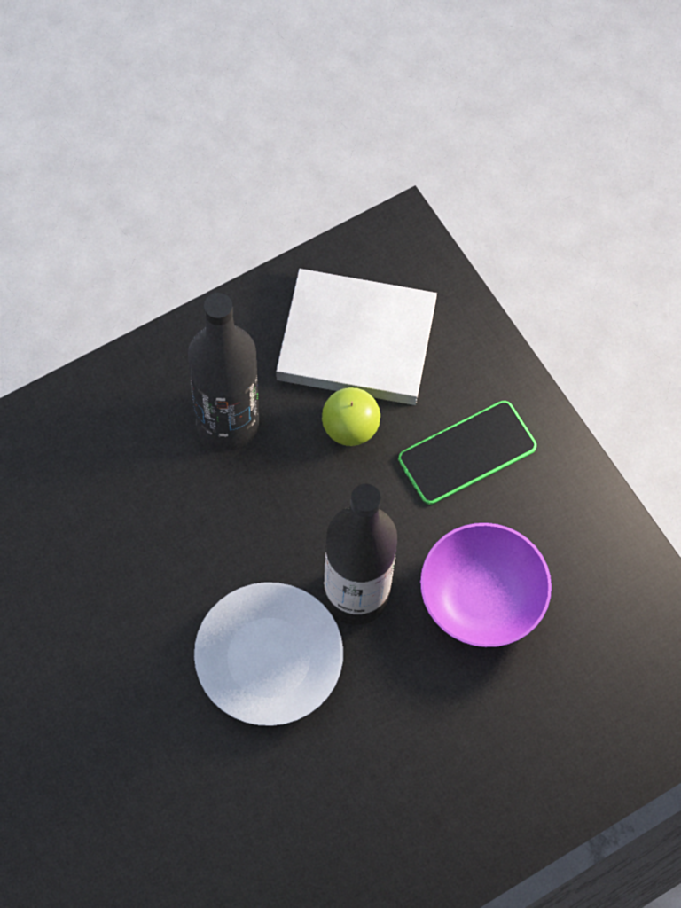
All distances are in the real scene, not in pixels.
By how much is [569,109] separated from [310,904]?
5.967ft

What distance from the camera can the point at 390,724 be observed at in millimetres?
2064

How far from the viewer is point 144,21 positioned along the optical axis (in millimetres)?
3398

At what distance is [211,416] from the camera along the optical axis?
210.6 cm

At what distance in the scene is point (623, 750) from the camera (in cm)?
205.9

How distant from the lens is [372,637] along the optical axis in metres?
2.10

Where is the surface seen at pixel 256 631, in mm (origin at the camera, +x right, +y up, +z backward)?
(-96, -204, -2099)

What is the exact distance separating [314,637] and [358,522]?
263 mm

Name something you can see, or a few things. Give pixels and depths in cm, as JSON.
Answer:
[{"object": "bottle", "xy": [359, 559], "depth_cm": 192.6}]

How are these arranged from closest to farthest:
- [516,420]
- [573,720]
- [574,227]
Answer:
[573,720] → [516,420] → [574,227]

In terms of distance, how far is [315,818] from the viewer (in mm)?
2020

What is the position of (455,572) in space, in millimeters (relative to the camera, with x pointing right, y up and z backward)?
(134, -138, -2132)

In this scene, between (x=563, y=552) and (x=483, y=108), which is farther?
(x=483, y=108)

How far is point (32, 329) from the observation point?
3.14 meters

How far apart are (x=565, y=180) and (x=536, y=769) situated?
1.51 metres

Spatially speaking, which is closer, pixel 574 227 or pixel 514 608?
pixel 514 608

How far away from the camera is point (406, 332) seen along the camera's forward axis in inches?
87.84

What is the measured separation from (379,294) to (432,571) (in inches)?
14.35
